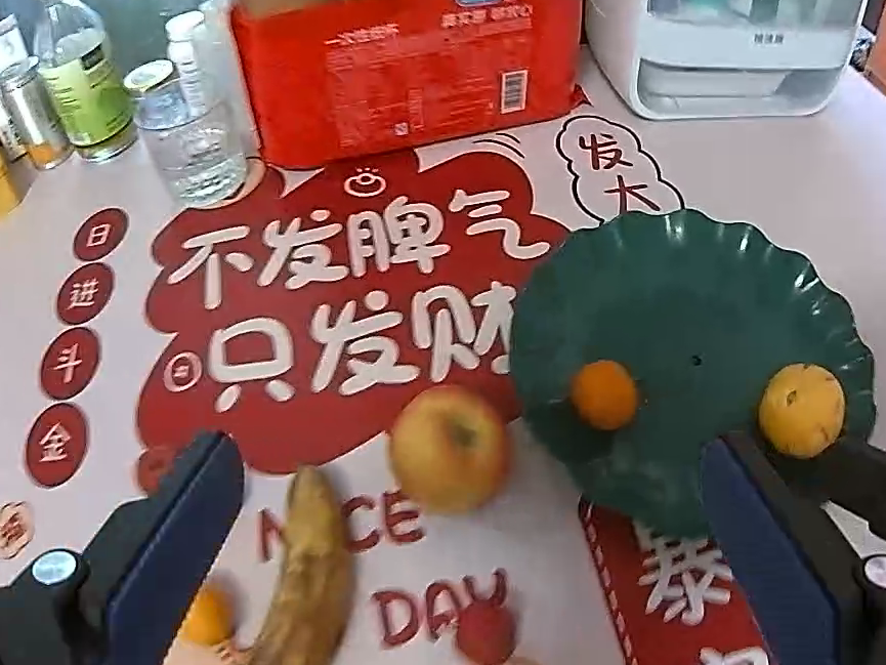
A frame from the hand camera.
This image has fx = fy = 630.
If the camera panned right, would the spotted banana's distance from the centre of the view grow?
Yes.
A hand reaching in from which edge of the photo is more likely to knock the green scalloped plate at (683, 293), left or right?
Right.
Suppose the image is mirrored top-to-bottom; is the yellow citrus fruit at (803, 406) then positioned higher in it than the spotted banana?
No.
Which of the small tangerine at (209, 616) or the yellow-red apple would a wiper moving upward from the image's bottom border reach sooner?
The small tangerine.
Interpolating halfway from the yellow citrus fruit at (803, 406) toward the yellow-red apple, is the new point to the right or left of where you started?
Left.
